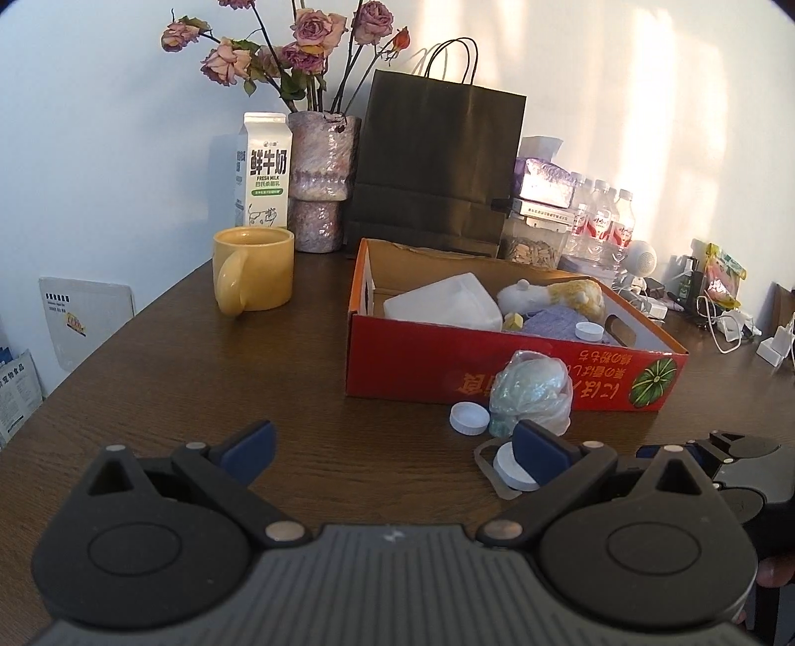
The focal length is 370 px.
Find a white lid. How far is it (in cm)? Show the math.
Location: (470, 418)
Opposite edges: (450, 413), (488, 423)
Apparent size = √((488 − 450)² + (423 − 413)²) = 39 px
True size ≈ 2.9 cm
Depth = focal length × true size ÷ apparent size = 370 × 2.9 ÷ 39 = 27.5 cm
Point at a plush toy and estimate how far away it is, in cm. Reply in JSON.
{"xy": [522, 297], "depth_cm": 43.0}
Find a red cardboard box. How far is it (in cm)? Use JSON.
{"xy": [396, 360], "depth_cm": 26.5}
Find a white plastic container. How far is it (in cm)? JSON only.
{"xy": [456, 301], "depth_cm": 30.1}
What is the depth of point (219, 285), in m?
0.324
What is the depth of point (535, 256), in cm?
60.4
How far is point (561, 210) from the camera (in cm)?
54.5
